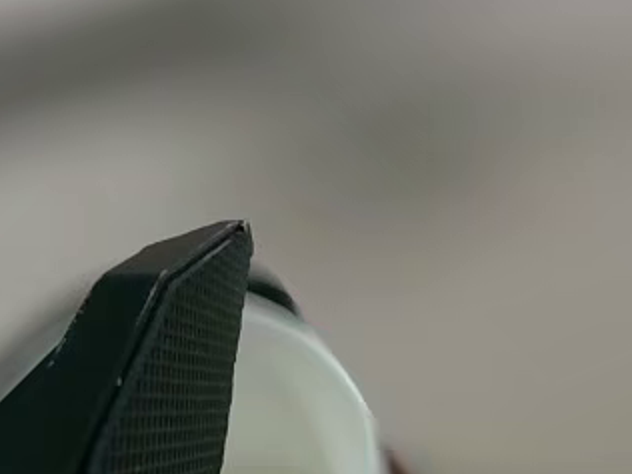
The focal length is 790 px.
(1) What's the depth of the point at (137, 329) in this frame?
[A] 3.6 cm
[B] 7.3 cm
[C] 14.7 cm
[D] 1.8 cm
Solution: [B]
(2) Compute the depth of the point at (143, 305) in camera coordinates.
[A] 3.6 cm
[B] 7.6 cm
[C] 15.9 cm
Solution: [B]
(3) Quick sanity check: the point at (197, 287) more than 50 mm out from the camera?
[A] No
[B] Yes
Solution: [B]
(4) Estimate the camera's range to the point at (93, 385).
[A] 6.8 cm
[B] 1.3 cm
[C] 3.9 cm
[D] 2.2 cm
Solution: [A]
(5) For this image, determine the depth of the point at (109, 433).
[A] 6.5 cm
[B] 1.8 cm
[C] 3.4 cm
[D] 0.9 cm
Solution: [A]
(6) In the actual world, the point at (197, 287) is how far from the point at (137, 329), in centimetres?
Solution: 1.3 cm
